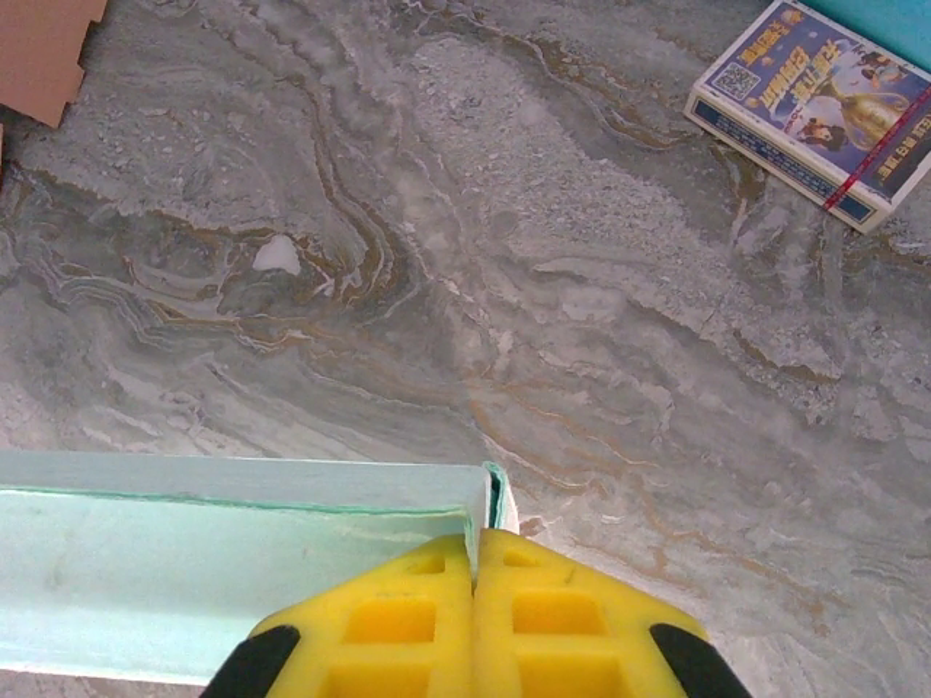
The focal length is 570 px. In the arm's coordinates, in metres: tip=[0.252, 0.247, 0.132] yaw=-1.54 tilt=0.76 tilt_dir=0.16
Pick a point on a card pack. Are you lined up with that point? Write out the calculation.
Card pack: pixel (808, 109)
Going straight down, the gripper lands at: (513, 547)
Offset right in the picture ~ 0.121 m
Offset up in the picture ~ 0.158 m
Picture right, in the arm's axes = (cos(yaw), sin(yaw)) = (cos(-1.54), sin(-1.54)) = (0.031, -1.000)
Picture up, in the arm's axes = (-sin(yaw), cos(yaw)) = (1.000, 0.031)
Move = offset right * picture right + offset up * picture up = 0.121 * (0.031, -1.000) + 0.158 * (1.000, 0.031) = (0.162, -0.116) m
New position = tip + move = (0.252, 0.247) + (0.162, -0.116) = (0.414, 0.131) m
Length of the move = sqrt(0.162**2 + (-0.116)**2) = 0.199 m
Lined up (within 0.02 m)? 0.199 >= 0.02, so no
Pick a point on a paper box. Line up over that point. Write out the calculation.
Paper box: pixel (220, 559)
Going straight down, the gripper lands at: (513, 547)
Offset right in the picture ~ -0.046 m
Offset up in the picture ~ 0.001 m
Picture right, in the arm's axes = (cos(yaw), sin(yaw)) = (cos(-1.54), sin(-1.54)) = (0.031, -1.000)
Picture up, in the arm's axes = (-sin(yaw), cos(yaw)) = (1.000, 0.031)
Move = offset right * picture right + offset up * picture up = -0.046 * (0.031, -1.000) + 0.001 * (1.000, 0.031) = (0.000, 0.046) m
New position = tip + move = (0.252, 0.247) + (0.000, 0.046) = (0.252, 0.293) m
Length of the move = sqrt(0.000**2 + 0.046**2) = 0.046 m
Lined up already (within 0.02 m)? 0.046 >= 0.02, so no
